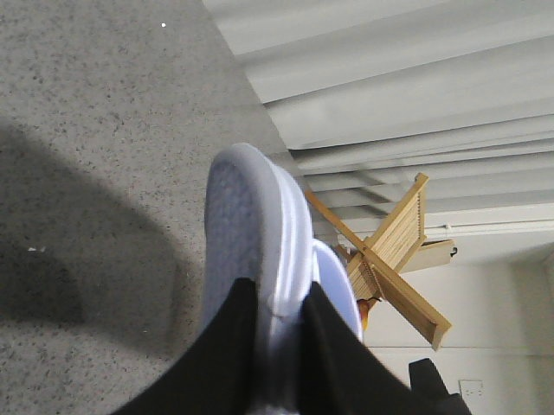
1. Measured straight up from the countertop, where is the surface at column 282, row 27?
8.2 cm
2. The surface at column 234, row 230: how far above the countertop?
16.4 cm
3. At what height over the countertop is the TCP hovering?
17.9 cm
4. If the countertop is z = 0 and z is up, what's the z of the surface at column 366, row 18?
19.4 cm
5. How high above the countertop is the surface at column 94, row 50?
0.0 cm
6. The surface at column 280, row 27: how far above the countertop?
7.9 cm
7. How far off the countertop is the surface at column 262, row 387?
18.1 cm
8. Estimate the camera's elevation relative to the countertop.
21.4 cm
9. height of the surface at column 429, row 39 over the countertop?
27.6 cm
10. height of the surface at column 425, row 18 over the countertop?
26.9 cm
